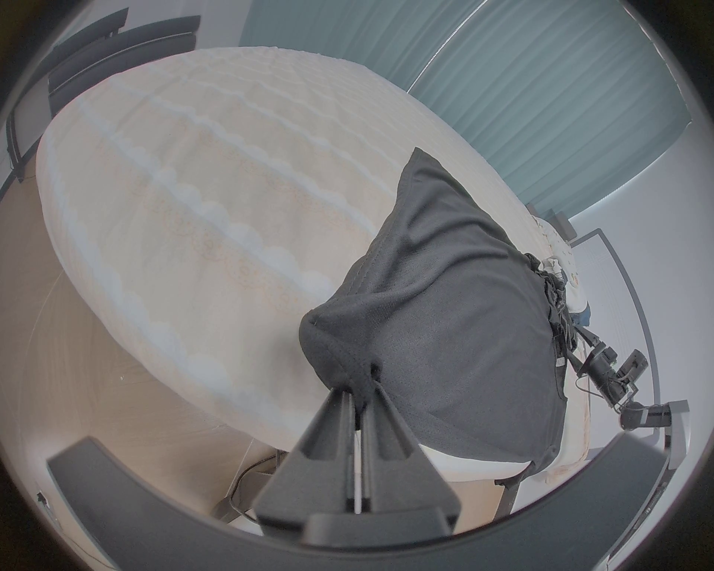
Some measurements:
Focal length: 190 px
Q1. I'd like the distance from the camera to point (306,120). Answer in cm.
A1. Roughly 19.3 centimeters.

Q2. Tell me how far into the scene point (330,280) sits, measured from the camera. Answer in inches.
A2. It's about 5.0 inches away.

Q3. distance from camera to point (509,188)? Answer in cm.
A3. 93.8 centimeters from the camera.

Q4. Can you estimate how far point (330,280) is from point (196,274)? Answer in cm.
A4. It's about 8.1 centimeters.

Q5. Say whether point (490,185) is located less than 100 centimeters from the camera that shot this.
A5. yep

